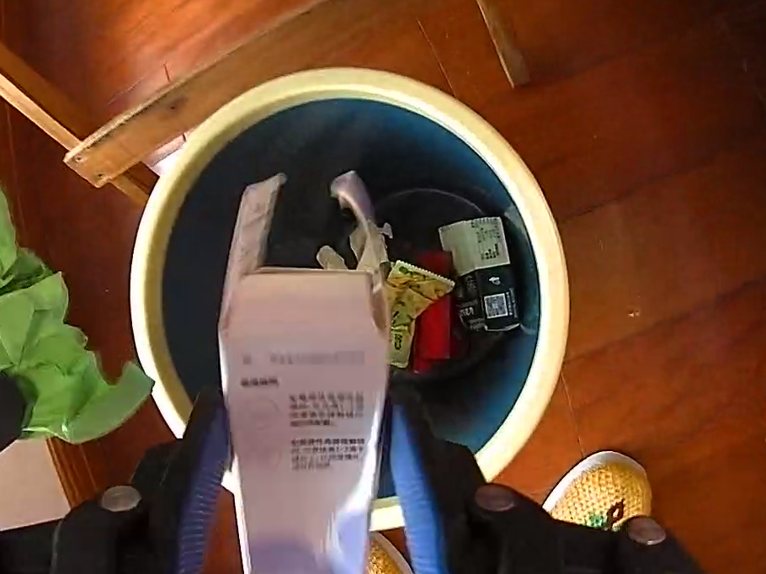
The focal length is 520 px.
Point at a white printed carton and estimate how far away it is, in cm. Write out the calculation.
Pixel: (300, 406)
Edge pixels: (222, 392), (387, 389)
Size in the image = √((387 - 222)² + (392 - 389)²) = 165 px
Physical size ≈ 3.7 cm
Depth = focal length · physical size / size in the image = 520 · 3.7 / 165 = 11.7 cm
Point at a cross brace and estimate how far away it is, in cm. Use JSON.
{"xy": [123, 145], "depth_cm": 41.4}
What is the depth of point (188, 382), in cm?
31.3
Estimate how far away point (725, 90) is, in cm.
36.0
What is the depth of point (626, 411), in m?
0.41
